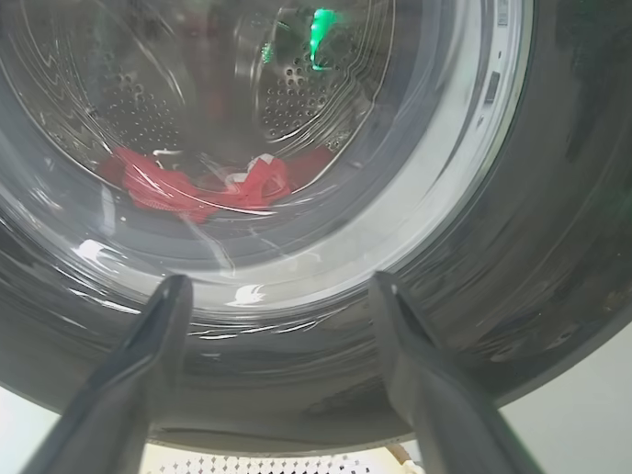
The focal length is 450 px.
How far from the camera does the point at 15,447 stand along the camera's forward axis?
0.404m

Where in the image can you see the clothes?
(183,195)

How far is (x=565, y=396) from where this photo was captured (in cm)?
76.3

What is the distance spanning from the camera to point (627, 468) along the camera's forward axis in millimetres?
657

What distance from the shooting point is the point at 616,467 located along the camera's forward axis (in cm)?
65.6
